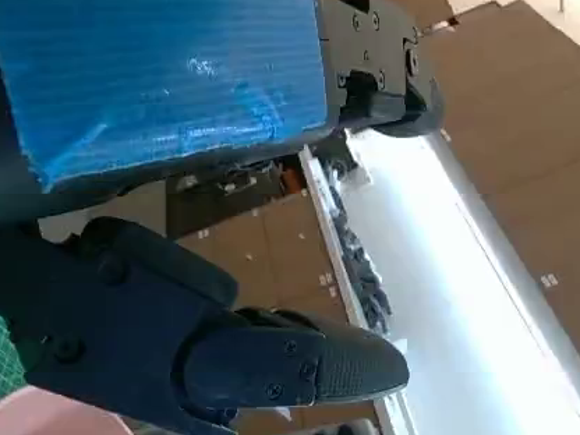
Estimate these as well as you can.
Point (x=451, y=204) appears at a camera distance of 281.9 centimeters.
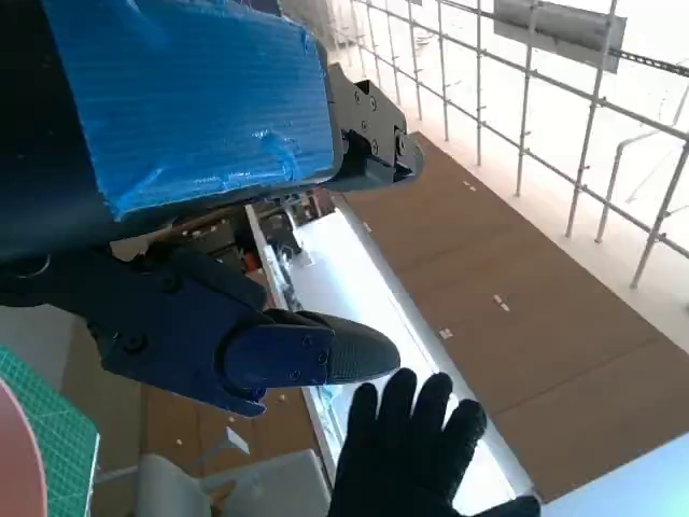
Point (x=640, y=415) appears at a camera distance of 169.7 centimeters.
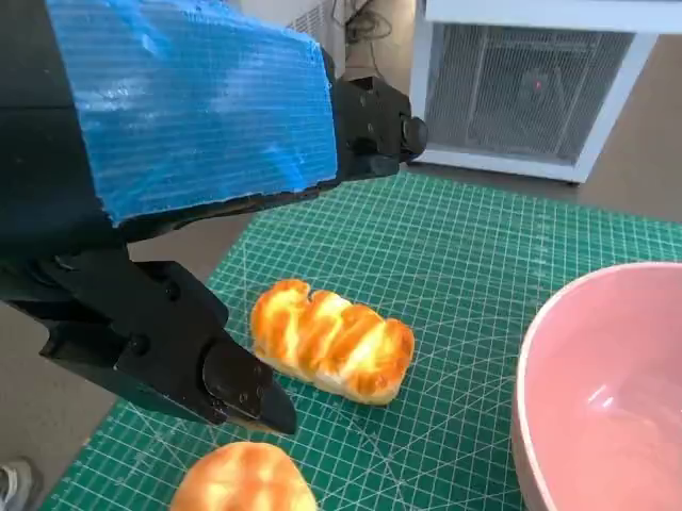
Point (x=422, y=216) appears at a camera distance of 39.2 centimeters.
